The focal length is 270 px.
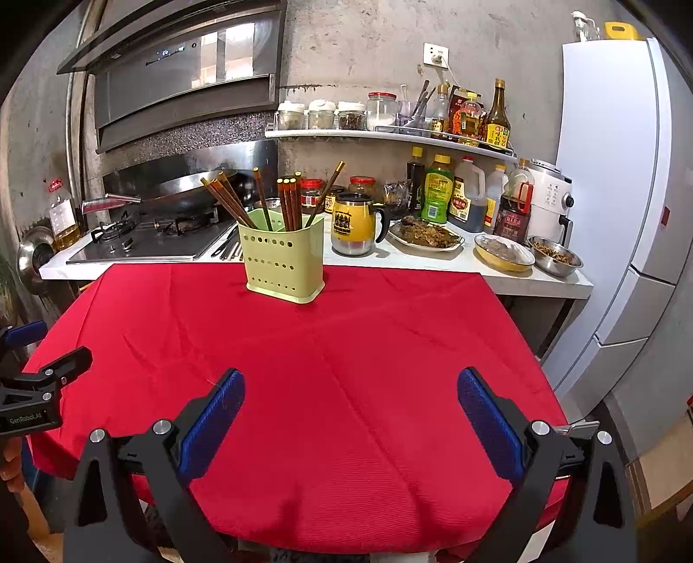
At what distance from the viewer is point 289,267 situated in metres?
0.419

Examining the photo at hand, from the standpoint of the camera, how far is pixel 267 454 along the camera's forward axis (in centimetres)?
23.6

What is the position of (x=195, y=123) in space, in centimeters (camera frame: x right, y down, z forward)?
(-56.9, -63.7, 70.8)

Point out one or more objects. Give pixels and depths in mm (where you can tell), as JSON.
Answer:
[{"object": "white counter", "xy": [542, 277], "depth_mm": 599}, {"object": "yellow mug", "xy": [353, 225], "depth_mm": 561}, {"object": "white fridge", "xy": [624, 173]}]

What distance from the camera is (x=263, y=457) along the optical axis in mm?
231

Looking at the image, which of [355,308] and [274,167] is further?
[274,167]

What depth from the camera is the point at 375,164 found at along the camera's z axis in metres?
0.830

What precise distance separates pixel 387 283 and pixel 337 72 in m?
0.723

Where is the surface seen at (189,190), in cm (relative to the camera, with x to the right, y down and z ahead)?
(-41.5, -27.5, 56.3)

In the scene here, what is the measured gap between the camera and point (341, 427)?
271 mm

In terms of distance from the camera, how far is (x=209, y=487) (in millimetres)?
191

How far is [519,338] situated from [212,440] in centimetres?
46.8

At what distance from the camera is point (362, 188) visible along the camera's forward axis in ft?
2.636

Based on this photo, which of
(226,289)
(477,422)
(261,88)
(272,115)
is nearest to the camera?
(477,422)

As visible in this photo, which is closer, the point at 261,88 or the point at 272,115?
the point at 261,88

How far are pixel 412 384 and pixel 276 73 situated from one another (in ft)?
3.031

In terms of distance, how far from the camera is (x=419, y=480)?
0.217 meters

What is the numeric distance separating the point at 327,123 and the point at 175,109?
598 millimetres
